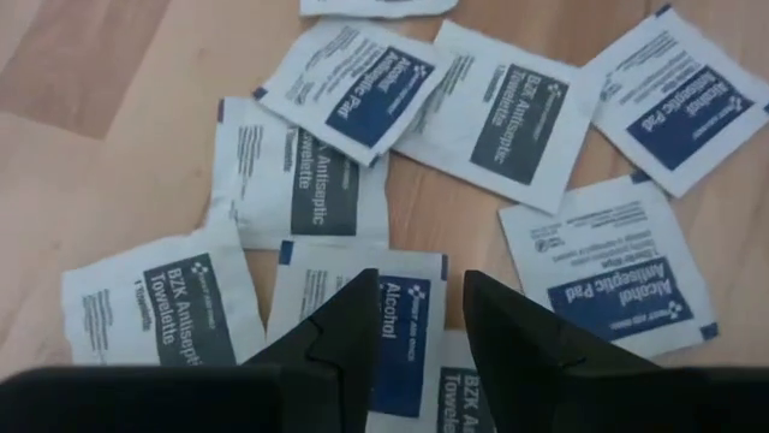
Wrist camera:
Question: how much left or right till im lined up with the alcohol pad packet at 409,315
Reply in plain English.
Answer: 0.4 cm to the left.

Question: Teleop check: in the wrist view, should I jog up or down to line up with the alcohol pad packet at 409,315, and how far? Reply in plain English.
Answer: 0.9 cm down.

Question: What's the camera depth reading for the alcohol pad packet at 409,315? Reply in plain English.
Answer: Depth: 11.0 cm.

